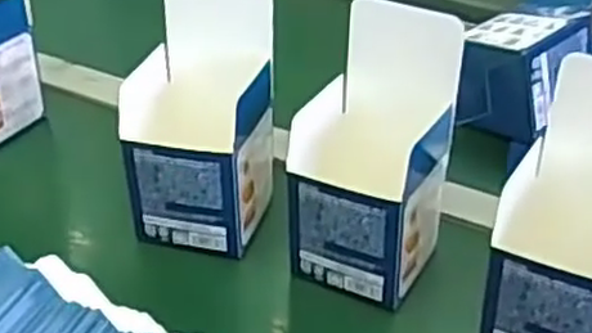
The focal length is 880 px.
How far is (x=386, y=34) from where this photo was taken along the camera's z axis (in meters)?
0.583

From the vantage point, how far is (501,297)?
1.748 feet

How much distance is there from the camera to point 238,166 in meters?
0.607

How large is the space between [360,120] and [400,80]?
0.043 meters

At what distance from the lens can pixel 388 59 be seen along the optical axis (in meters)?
0.589

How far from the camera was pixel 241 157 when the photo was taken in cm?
60.6

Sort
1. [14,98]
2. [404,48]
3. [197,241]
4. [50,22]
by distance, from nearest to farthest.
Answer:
[404,48] < [197,241] < [14,98] < [50,22]

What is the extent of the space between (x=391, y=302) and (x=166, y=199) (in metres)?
0.171

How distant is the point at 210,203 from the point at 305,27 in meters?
0.139

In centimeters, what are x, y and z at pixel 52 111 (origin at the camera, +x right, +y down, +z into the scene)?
(-22.8, -5.2, 83.2)

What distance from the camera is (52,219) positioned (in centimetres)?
80.1

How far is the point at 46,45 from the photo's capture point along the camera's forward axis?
117.0 cm

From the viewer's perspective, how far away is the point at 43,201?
794 millimetres

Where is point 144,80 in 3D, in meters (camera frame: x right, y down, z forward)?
(-0.105, -0.060, 0.614)

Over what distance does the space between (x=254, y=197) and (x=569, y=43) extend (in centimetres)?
29.7

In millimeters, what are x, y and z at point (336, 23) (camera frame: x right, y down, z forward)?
(28, -98, 596)

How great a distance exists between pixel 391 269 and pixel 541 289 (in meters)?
0.103

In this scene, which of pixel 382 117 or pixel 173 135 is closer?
pixel 382 117

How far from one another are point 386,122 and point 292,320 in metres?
0.153

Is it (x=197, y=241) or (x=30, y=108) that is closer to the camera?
(x=197, y=241)

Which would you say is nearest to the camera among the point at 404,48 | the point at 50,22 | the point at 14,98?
the point at 404,48

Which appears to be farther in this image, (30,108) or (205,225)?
(30,108)

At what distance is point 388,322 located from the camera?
0.605m
